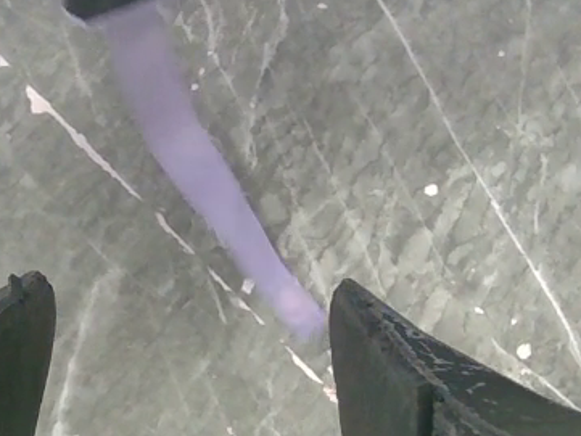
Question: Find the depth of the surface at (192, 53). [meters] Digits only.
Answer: 0.407

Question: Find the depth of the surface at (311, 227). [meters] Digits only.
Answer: 0.376

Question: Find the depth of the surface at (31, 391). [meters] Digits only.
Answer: 0.127

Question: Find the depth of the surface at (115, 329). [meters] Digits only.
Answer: 0.352

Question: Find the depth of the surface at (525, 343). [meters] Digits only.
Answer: 0.363

